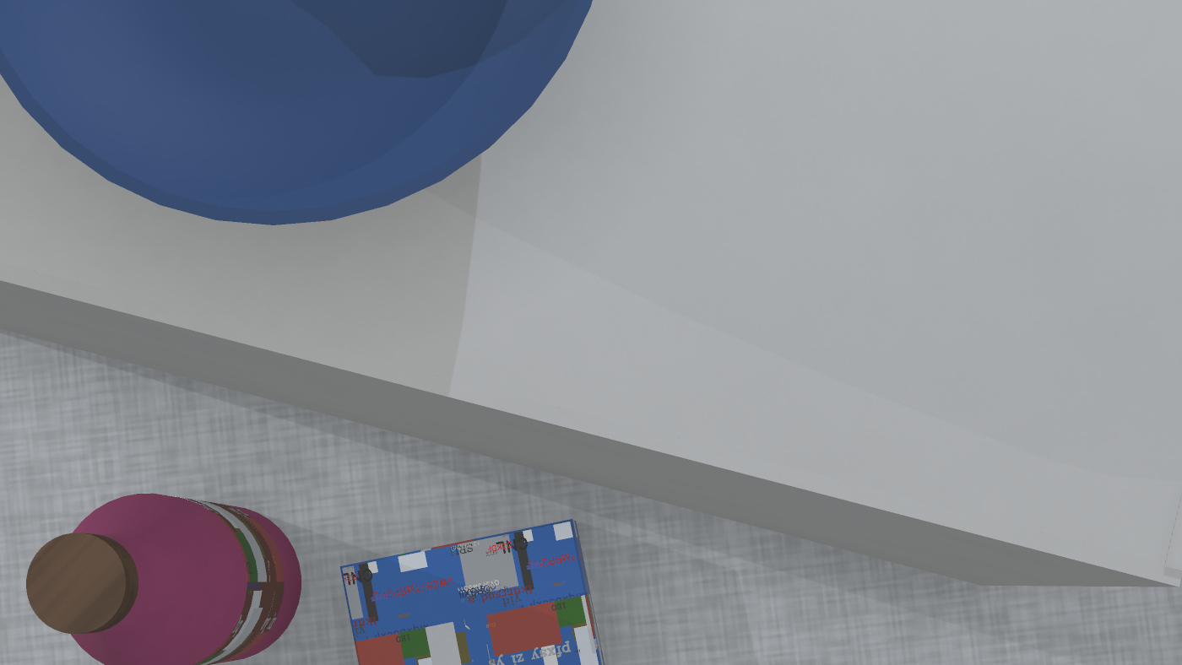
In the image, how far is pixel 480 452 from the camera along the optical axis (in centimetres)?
97.0

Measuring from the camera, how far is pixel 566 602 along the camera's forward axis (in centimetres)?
96.1

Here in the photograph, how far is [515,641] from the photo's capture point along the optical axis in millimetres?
961

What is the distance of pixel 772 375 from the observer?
567mm

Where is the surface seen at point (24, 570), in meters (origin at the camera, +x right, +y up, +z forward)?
(-0.219, -0.092, 1.003)

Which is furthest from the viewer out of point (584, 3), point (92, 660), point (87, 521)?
point (92, 660)

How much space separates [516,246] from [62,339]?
0.40 metres

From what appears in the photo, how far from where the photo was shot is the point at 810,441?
0.56m

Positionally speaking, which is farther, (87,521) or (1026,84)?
(87,521)

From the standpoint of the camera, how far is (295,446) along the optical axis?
1002 mm

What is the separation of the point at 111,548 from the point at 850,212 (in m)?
0.30

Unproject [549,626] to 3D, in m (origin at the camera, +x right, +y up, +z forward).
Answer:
(-0.016, -0.109, 0.961)

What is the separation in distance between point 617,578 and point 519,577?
0.05m

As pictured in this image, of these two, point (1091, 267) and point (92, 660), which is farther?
point (92, 660)

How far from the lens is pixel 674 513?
0.99 meters

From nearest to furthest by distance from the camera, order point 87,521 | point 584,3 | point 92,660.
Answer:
point 584,3, point 87,521, point 92,660

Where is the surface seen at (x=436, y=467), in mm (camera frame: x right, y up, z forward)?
(-60, -52, 998)

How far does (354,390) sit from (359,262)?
0.11 meters

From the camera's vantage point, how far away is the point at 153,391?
100.7cm

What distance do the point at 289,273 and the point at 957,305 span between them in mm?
148

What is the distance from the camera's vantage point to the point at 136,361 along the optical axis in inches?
37.96

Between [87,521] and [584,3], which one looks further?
[87,521]

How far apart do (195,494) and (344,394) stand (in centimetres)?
28.9
